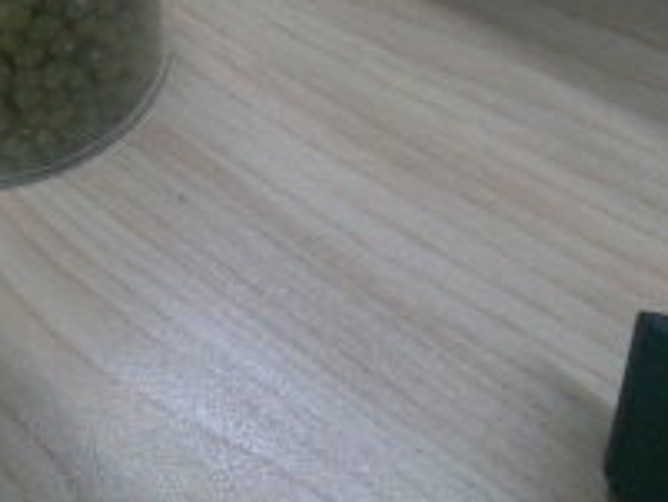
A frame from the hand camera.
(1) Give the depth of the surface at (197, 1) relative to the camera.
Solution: approx. 13.4 centimeters
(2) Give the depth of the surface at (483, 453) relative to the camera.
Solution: approx. 9.9 centimeters
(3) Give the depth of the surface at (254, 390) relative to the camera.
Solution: approx. 9.8 centimeters
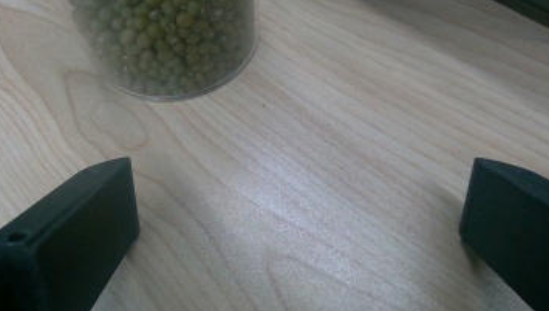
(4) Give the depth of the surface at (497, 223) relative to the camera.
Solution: approx. 7.4 centimeters
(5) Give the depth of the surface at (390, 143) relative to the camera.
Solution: approx. 10.7 centimeters
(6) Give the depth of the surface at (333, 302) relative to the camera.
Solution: approx. 8.7 centimeters
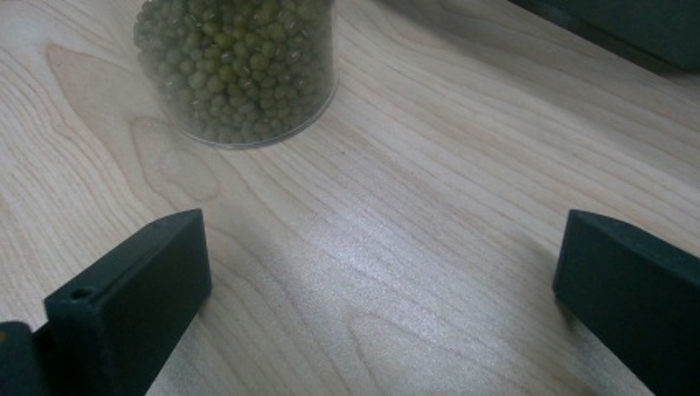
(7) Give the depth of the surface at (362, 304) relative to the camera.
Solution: approx. 9.3 centimeters
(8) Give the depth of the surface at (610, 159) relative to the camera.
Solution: approx. 11.1 centimeters
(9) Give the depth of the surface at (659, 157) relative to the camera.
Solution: approx. 11.1 centimeters
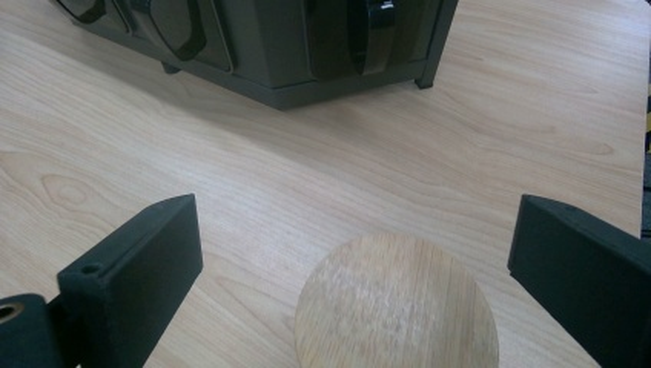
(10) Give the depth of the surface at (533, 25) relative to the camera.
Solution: approx. 33.2 centimeters
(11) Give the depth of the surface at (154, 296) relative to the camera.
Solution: approx. 7.0 centimeters
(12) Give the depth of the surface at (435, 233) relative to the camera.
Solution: approx. 21.6 centimeters
